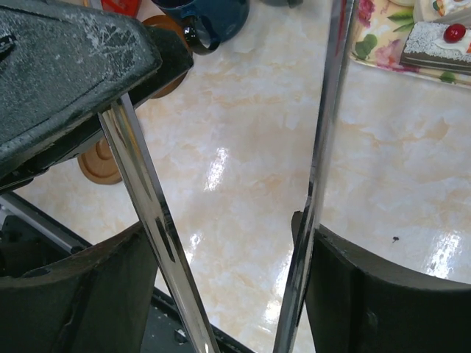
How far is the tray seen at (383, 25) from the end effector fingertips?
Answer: 26.2 cm
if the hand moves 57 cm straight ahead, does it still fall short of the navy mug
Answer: nope
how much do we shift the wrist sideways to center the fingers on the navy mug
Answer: left by 1.7 cm
